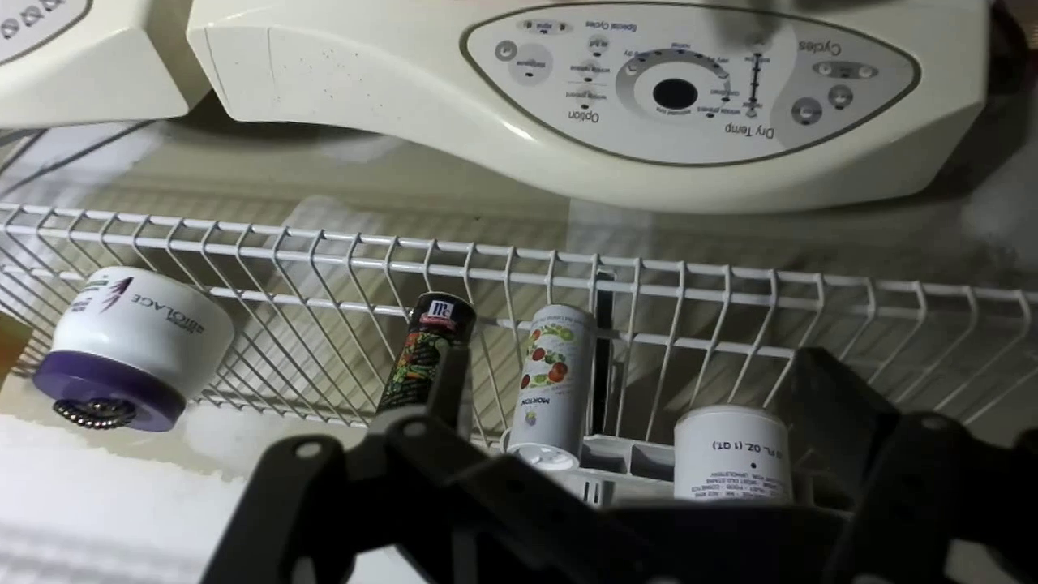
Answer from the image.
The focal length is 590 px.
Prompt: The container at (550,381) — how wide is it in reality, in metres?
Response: 0.039 m

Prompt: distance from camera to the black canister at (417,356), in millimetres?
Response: 344 mm

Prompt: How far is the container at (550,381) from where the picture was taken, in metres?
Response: 0.328 m

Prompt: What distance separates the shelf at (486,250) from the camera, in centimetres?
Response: 36.5 cm

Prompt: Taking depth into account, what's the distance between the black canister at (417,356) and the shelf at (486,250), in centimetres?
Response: 7.7 cm

